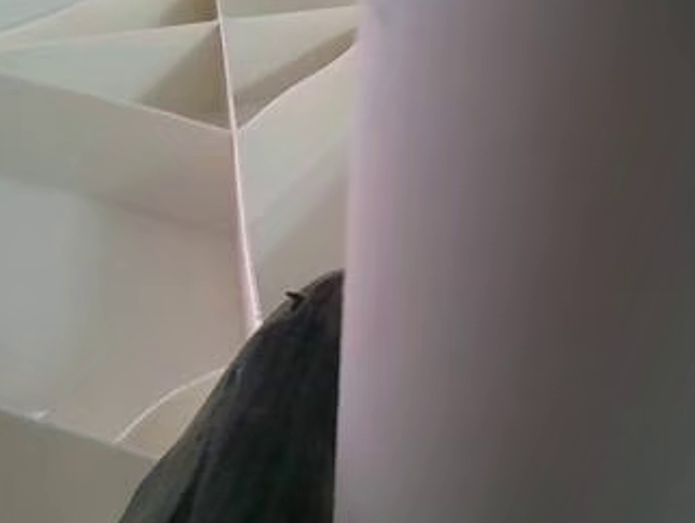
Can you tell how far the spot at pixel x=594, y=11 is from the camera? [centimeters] Approximately 4.6 cm
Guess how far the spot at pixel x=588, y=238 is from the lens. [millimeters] Approximately 50 mm
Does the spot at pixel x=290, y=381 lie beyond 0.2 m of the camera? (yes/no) No
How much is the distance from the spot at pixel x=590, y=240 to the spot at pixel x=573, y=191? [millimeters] Approximately 3 mm
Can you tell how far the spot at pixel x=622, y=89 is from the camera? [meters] Approximately 0.046 m
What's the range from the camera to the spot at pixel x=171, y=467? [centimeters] Approximately 6.8 cm
